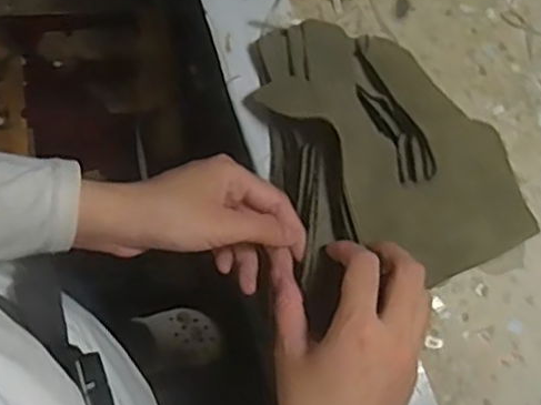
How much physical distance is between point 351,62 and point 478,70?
10.5 centimetres

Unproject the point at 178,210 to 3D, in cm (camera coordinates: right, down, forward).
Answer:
(-5.2, 0.4, 40.7)

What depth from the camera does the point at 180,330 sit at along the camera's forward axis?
1.288 metres

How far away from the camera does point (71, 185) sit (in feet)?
1.300

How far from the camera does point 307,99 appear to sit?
1.582 feet

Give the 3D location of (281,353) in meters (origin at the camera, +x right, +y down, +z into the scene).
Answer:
(0.005, 0.081, 0.401)

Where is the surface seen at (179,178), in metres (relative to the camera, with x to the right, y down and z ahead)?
(-0.053, -0.014, 0.419)

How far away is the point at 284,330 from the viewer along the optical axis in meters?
0.408

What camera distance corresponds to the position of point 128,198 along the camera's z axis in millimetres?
406

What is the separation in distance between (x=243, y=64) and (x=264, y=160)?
7.3 cm

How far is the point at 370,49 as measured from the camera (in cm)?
50.1

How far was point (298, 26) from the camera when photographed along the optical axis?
19.66 inches

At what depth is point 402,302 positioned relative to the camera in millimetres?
390

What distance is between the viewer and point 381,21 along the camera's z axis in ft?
1.748

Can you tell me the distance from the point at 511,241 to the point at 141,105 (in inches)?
18.77
